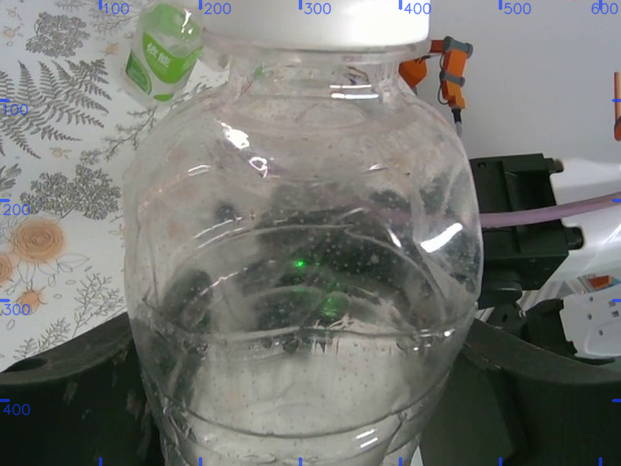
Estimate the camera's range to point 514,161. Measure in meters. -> around 0.265 m
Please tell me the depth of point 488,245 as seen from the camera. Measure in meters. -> around 0.250 m
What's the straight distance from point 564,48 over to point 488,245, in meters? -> around 0.576 m
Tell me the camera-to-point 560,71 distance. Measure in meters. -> around 0.685 m
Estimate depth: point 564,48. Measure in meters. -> around 0.668 m
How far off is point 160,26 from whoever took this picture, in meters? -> around 0.409 m
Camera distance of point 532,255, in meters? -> around 0.241 m
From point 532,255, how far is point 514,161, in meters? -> around 0.059 m
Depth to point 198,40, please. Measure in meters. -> around 0.431 m
